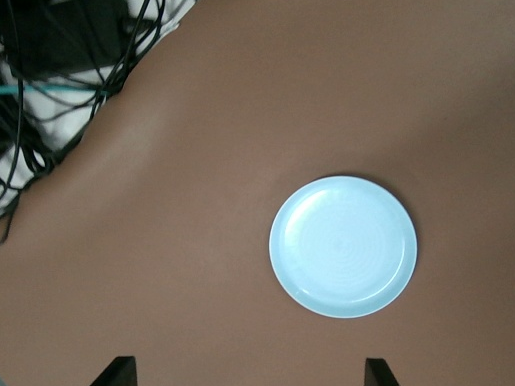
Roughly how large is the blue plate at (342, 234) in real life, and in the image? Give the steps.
Physical span ~ 18.4 cm
Opposite edges: (269, 247), (416, 247)
Apparent span = 416 - 269 = 147 px
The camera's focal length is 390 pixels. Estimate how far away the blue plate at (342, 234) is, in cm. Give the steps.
Distance from the camera = focal length * physical span / apparent span = 390 * 18.4 / 147 = 48.8 cm
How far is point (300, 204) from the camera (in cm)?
49.8
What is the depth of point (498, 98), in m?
0.430
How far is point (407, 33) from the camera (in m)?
0.438
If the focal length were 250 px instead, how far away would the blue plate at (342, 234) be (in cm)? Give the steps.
Distance from the camera = focal length * physical span / apparent span = 250 * 18.4 / 147 = 31.3 cm
